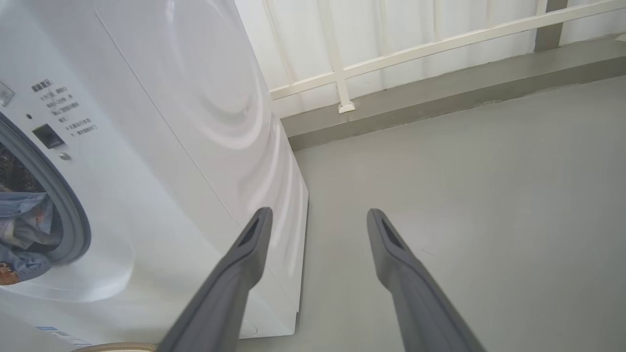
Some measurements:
Question: depth from camera for point (151, 113)
Answer: 22.0 centimeters

Question: Which lies at the greater depth: point (48, 65) or point (477, 275)?
Answer: point (477, 275)

Question: What is the distance between the camera and point (461, 22)?
Answer: 85.4 centimeters

Question: Estimate the distance that separates point (534, 203) and point (461, 22).
Answer: 70.6 centimeters

Question: Distance from camera: which is greater, point (349, 264) or point (287, 47)?
Answer: point (287, 47)

Question: Depth of point (534, 203) from the viewer?
Answer: 50.3 centimeters

